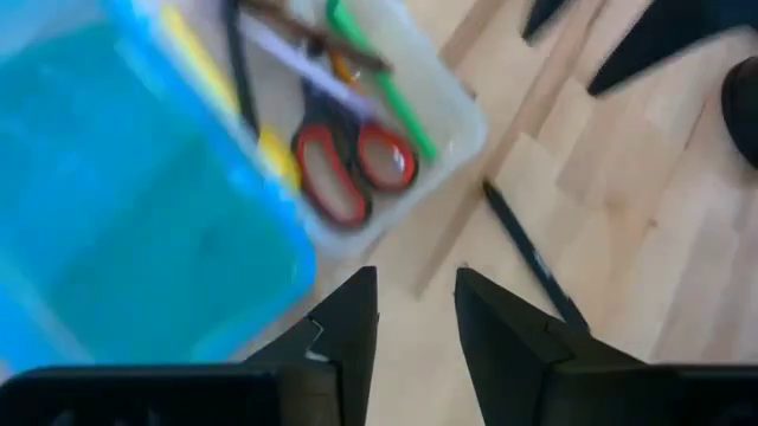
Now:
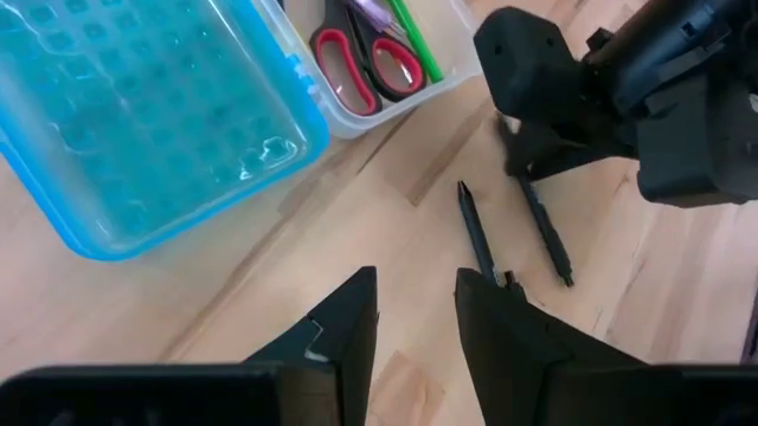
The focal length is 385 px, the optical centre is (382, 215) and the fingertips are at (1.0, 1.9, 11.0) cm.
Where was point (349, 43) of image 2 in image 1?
[333, 137]
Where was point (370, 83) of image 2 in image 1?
[359, 178]
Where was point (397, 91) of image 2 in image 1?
[389, 184]
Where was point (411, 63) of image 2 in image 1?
[402, 147]
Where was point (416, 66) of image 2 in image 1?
[407, 151]
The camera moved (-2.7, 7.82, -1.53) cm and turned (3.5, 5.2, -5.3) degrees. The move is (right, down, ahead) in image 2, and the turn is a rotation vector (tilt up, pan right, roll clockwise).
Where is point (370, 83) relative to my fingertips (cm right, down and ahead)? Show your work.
Same point in image 1: (359, 178)
Lens distortion: small
Corrected for the turn = (359, 178) rotated by (-3.5, -5.2, 5.3) degrees = (326, 198)
Parallax in y = 198 − 83 = 115 px
Pixels from centre = 198 − 215 = -17 px
Depth = (focal length × move down − pixels from centre × move ahead) / parallax = (385 × 7.82 − (-17) × (-1.53)) / 115 = (3010.7 − 26.01) / 115 = 2984.69 / 115 = 26.0 cm
Right of the camera = (x − centre x) × depth / focal length = (370 − 382) × 26.0 / 385 = -0.8 cm
Down from the camera = (y − centre y) × depth / focal length = (83 − 215) × 26.0 / 385 = -8.9 cm
From the fingertips = (right, down, depth) − fingertips = (-0.8, -8.9, 26.0) − (1.0, 1.9, 11.0) = (-1.8, -10.8, 15.0) cm
Would closing now pinch that exact spot? no
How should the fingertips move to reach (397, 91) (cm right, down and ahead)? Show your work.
Same point in image 1: (389, 184)
Lens distortion: small
Corrected for the turn = (389, 184) rotated by (-3.5, -5.2, 5.3) degrees = (356, 207)
Parallax in y = 207 − 91 = 116 px
Pixels from centre = 207 − 215 = -8 px
Depth = (focal length × move down − pixels from centre × move ahead) / parallax = (385 × 7.82 − (-8) × (-1.53)) / 116 = (3010.7 − 12.24) / 116 = 2998.46 / 116 = 25.8 cm
Right of the camera = (x − centre x) × depth / focal length = (397 − 382) × 25.8 / 385 = 1.0 cm
Down from the camera = (y − centre y) × depth / focal length = (91 − 215) × 25.8 / 385 = -8.3 cm
From the fingertips = (right, down, depth) − fingertips = (1.0, -8.3, 25.8) − (1.0, 1.9, 11.0) = (0.0, -10.2, 14.8) cm
Would closing now pinch that exact spot? no
